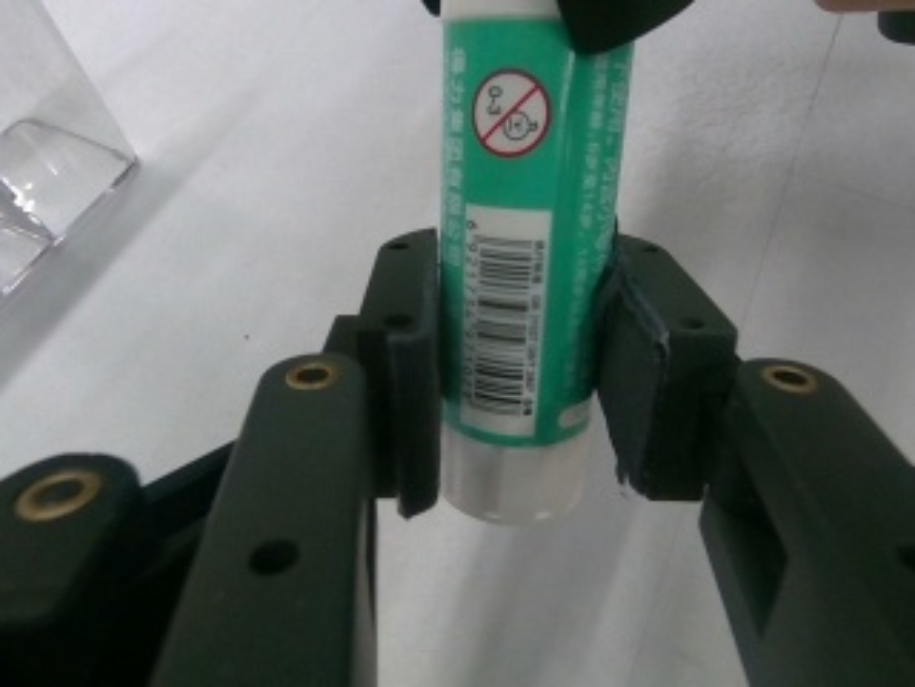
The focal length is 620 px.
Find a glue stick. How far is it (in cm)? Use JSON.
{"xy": [536, 95], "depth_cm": 8.3}
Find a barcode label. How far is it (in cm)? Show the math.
Pixel: (507, 233)
Opposite edges: (499, 433), (509, 210)
Span in pixels = sqrt((509 - 499)**2 + (433 - 210)**2) = 223 px
Real span ~ 3.4 cm
Distance = focal length * real span / span in pixels = 620 * 3.4 / 223 = 9.5 cm
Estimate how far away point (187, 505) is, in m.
0.07
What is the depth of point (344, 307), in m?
0.18
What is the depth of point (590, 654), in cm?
13.6
